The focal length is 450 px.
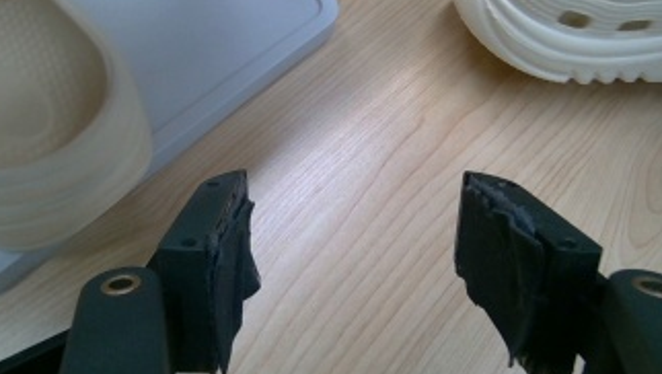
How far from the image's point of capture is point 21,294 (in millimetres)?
168

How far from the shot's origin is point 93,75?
0.15m

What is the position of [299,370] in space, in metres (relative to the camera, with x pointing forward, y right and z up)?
(0.179, -0.013, -0.075)

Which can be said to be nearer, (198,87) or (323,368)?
(323,368)

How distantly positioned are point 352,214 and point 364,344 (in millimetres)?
60

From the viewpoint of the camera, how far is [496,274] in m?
0.09

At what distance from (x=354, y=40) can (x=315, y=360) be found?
0.18 m

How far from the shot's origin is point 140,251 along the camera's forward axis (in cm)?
18.6

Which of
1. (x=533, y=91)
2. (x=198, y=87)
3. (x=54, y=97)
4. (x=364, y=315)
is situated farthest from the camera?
(x=533, y=91)

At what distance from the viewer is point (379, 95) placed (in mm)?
253

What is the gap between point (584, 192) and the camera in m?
0.26

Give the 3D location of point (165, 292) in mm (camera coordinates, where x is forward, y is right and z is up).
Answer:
(74, -28, -18)

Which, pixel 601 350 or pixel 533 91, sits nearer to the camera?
pixel 601 350

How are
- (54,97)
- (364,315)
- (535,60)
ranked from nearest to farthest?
(54,97) < (364,315) < (535,60)

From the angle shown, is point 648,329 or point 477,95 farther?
point 477,95

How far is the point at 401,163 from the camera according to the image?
23.6 centimetres

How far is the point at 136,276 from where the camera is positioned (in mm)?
71

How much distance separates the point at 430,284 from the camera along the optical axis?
0.21 meters

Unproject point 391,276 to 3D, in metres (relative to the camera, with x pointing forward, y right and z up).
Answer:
(0.206, 0.028, -0.041)

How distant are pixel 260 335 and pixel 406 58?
0.593ft

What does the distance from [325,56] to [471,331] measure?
0.541 feet

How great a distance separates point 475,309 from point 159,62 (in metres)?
0.19

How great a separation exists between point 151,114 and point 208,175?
0.04 metres
